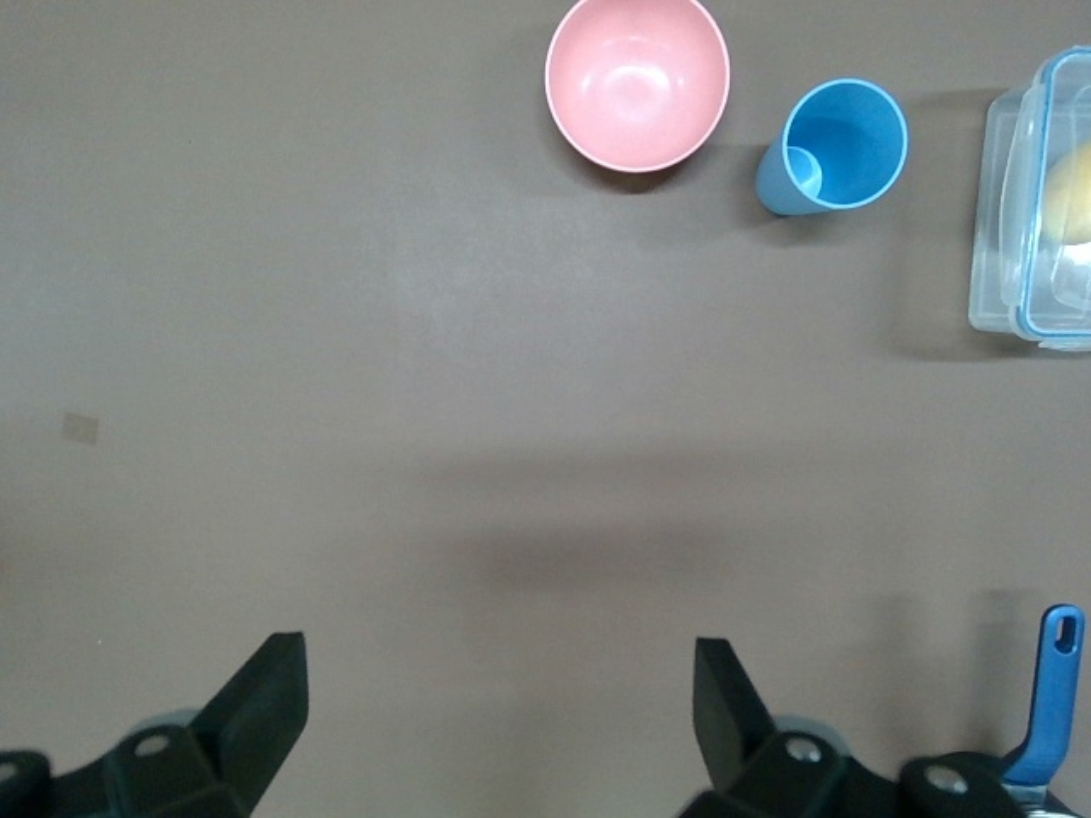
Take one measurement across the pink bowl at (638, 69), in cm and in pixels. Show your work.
Real span ≈ 13.5 cm
Opposite edges: (546, 86), (728, 86)
Span in pixels = 728 − 546 = 182 px
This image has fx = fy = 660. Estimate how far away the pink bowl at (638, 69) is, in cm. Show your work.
Depth = focal length × real span / span in pixels = 660 × 13.5 / 182 = 49.0 cm
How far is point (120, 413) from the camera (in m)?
0.562
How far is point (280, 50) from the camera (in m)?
0.526
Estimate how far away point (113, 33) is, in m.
0.525
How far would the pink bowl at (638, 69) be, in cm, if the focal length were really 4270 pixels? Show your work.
Depth = focal length × real span / span in pixels = 4270 × 13.5 / 182 = 316.7 cm
